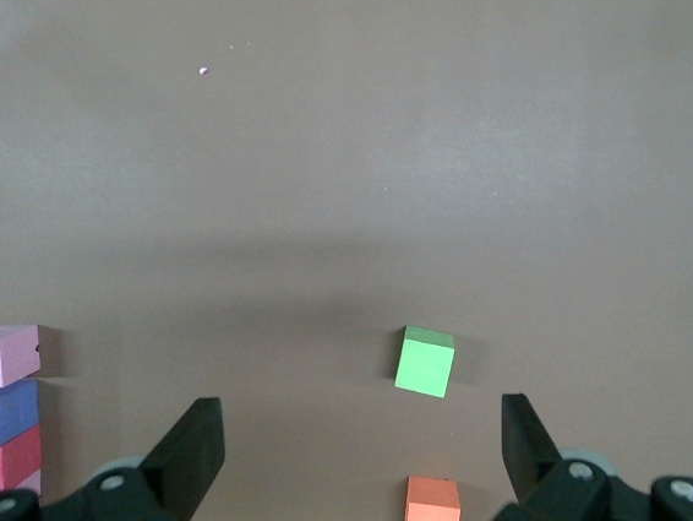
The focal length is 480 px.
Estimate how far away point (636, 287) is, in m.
0.598
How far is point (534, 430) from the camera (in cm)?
12.3
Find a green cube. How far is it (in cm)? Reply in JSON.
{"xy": [424, 362], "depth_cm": 55.4}
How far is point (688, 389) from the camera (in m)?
0.607
